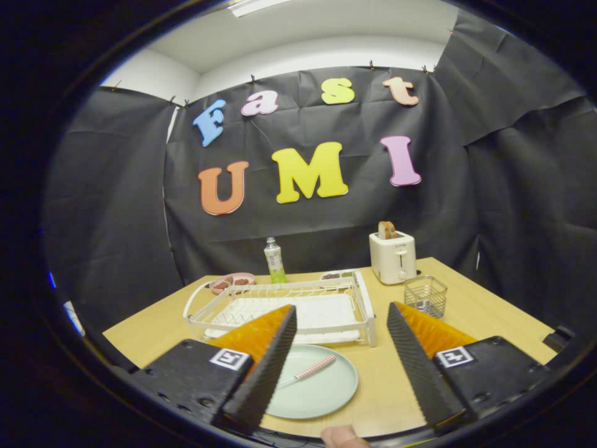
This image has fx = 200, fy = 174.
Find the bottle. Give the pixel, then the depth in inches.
(275, 261), 28.1in
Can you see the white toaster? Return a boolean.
True
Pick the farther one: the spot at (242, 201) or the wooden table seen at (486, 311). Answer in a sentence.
From the camera's viewpoint, the farther of the spot at (242, 201) and the wooden table seen at (486, 311) is the spot at (242, 201).
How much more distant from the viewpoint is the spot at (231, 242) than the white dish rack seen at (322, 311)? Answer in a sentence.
The depth offset of the spot at (231, 242) relative to the white dish rack seen at (322, 311) is 21.0in.
